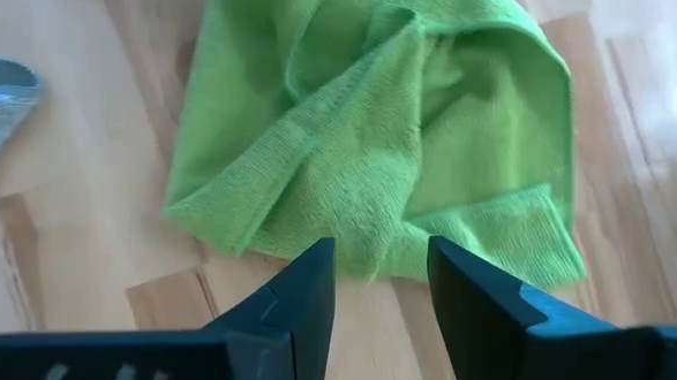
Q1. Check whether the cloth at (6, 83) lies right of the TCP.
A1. No

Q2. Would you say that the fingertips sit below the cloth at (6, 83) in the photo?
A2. Yes

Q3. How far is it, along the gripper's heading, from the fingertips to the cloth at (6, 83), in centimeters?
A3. 9.0 cm

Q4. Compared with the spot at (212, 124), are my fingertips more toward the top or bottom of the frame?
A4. Bottom

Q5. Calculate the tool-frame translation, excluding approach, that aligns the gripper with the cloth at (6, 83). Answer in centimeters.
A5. 17.8 cm left, 4.1 cm up

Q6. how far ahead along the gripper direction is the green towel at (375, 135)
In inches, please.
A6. 3.3 in

